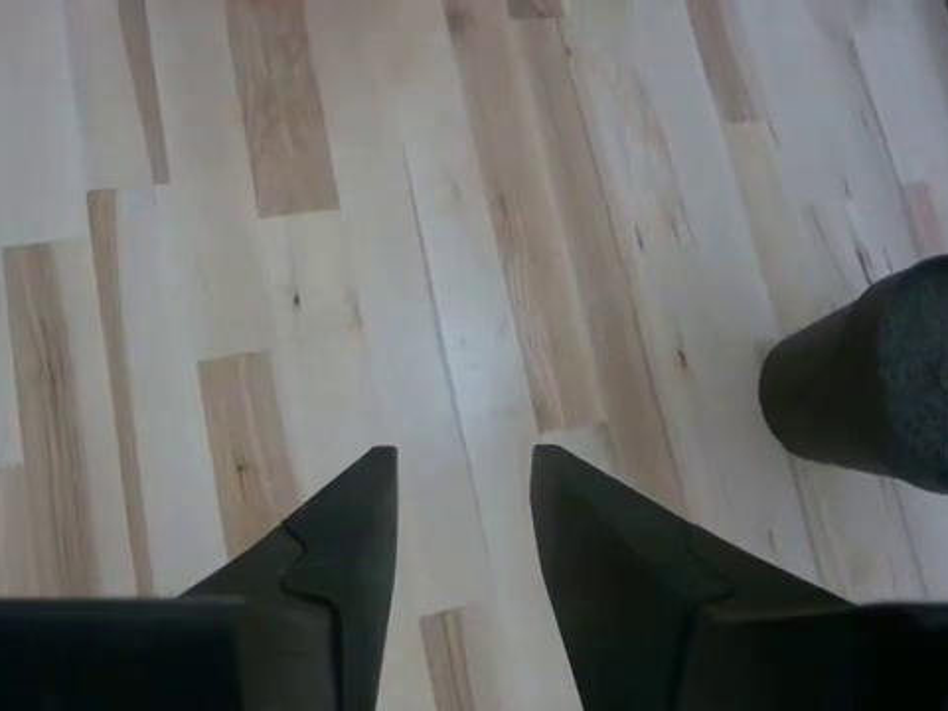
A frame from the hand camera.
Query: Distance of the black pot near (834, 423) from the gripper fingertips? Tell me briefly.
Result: Close to 31.6 cm.
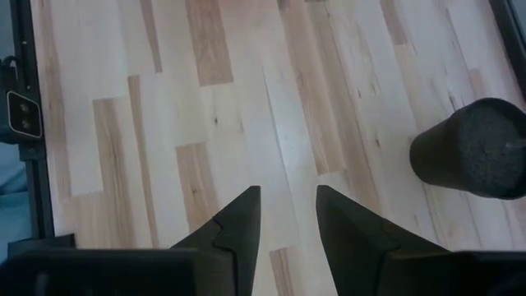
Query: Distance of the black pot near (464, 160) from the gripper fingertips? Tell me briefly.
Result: Close to 29.7 cm.
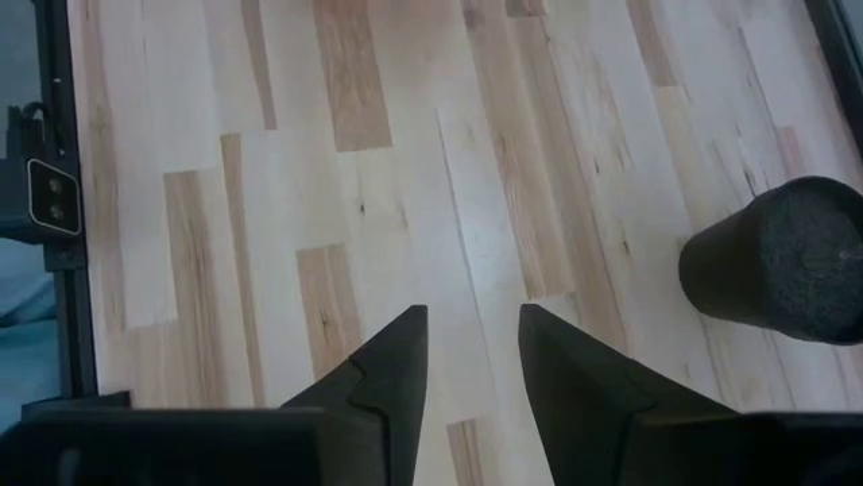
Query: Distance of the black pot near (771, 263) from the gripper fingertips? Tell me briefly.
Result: Close to 30.5 cm.
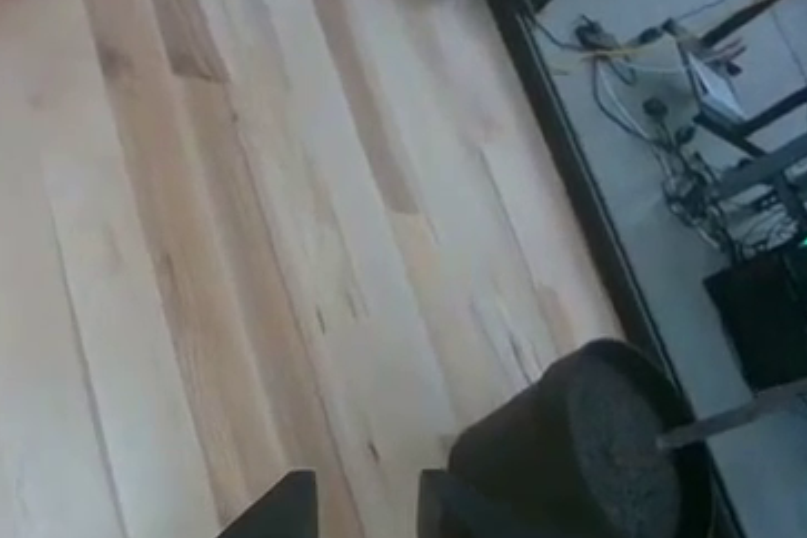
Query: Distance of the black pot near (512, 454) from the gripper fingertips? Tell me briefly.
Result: Close to 28.1 cm.
